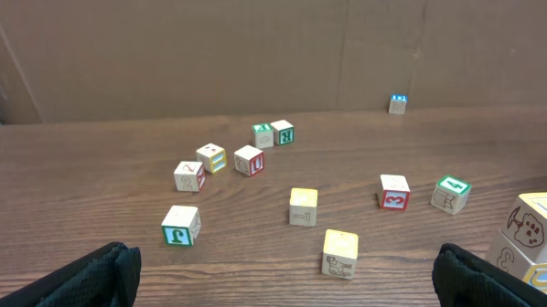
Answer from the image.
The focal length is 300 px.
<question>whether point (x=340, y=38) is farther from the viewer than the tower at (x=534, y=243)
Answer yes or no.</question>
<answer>yes</answer>
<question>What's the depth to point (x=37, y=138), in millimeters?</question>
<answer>555 mm</answer>
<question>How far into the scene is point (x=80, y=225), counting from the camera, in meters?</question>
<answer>0.348 m</answer>
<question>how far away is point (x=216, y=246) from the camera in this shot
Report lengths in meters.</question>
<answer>0.316 m</answer>
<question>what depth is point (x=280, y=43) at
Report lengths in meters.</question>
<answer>0.568 m</answer>
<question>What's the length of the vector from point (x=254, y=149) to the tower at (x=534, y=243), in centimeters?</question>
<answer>32.0 cm</answer>
